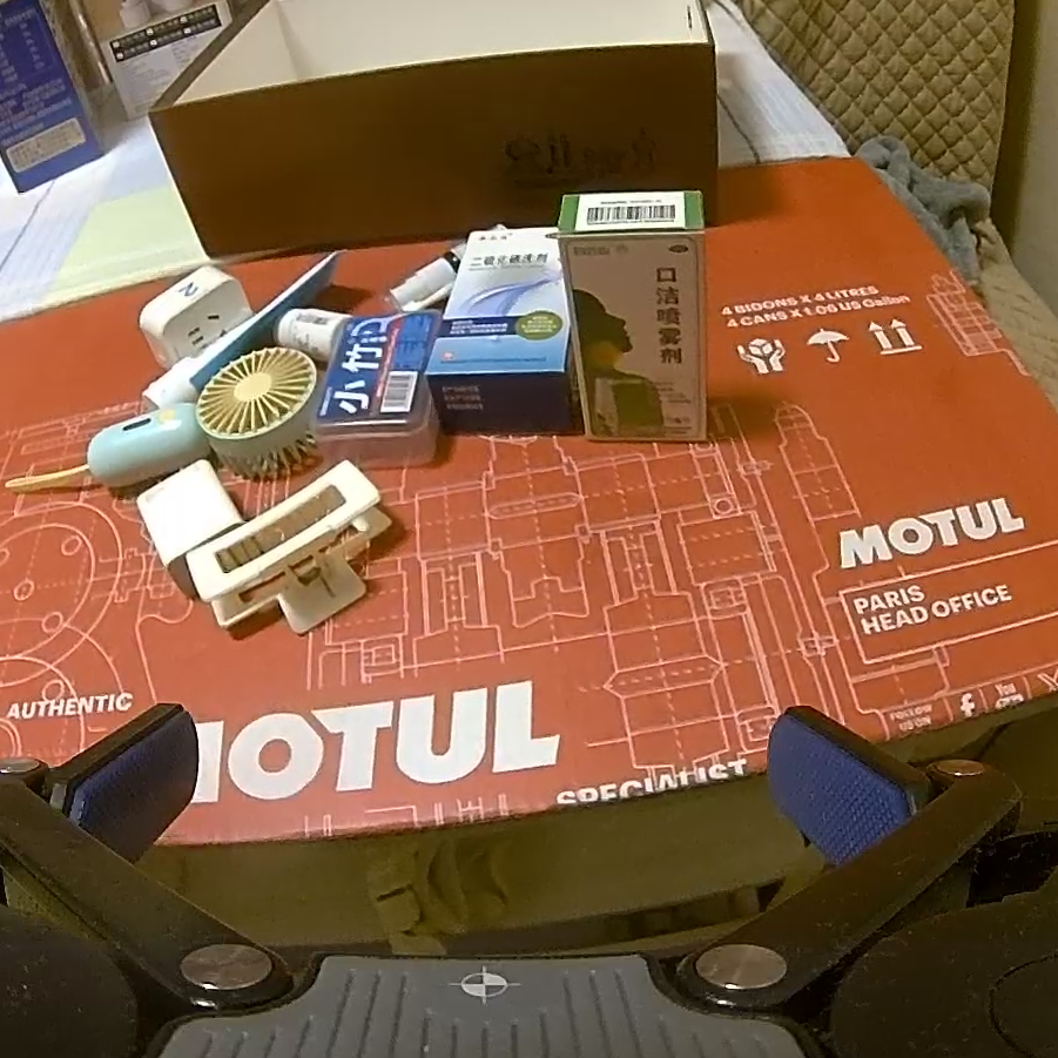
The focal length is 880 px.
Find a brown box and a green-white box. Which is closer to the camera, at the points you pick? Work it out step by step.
Brown box: pixel (449, 96), depth ≈ 45.1 cm
Green-white box: pixel (632, 244), depth ≈ 31.5 cm
Compare the depths: 31.5 < 45.1
Closer: green-white box
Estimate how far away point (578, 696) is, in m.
0.321
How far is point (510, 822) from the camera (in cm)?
29.7
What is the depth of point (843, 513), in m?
0.352
